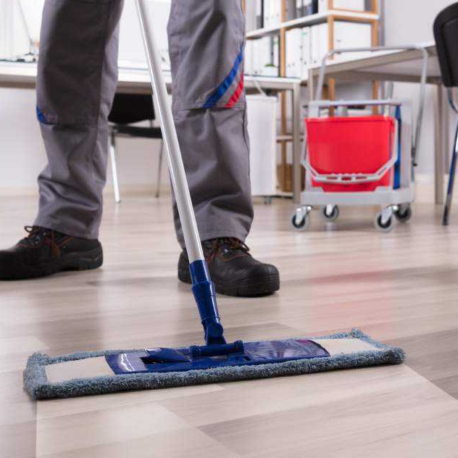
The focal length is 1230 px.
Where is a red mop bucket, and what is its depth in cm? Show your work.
Location: (351, 148)
Edges: (309, 149), (392, 149)
Apparent size = 392 - 309 = 83 px
Physical size ≈ 28.2 cm
Depth = focal length * physical size / apparent size = 1230 * 28.2 / 83 = 417.9 cm
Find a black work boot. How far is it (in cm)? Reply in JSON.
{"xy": [42, 256], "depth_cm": 293.0}
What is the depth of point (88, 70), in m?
2.979
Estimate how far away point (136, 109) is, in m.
6.217
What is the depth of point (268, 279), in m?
2.712
